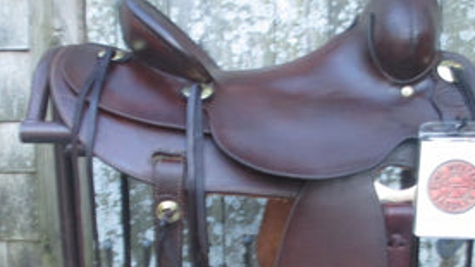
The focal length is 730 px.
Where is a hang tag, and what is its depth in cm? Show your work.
Location: (456, 181)
Edges: (453, 236), (456, 124)
Span in pixels = √((456 − 453)² + (236 − 124)²) = 112 px
Physical span ≈ 16.2 cm
Distance from the camera = focal length × physical span / span in pixels = 730 × 16.2 / 112 = 105.6 cm
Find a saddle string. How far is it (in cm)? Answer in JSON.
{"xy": [86, 149], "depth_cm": 115.4}
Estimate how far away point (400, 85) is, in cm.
118.7
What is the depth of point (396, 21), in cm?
114.1
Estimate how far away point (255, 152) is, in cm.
112.7
